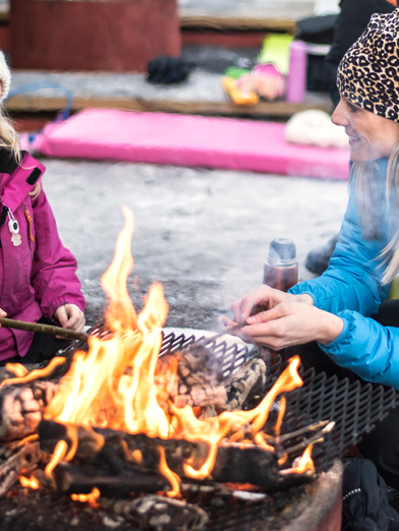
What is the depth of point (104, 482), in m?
1.729
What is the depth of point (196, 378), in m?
2.035
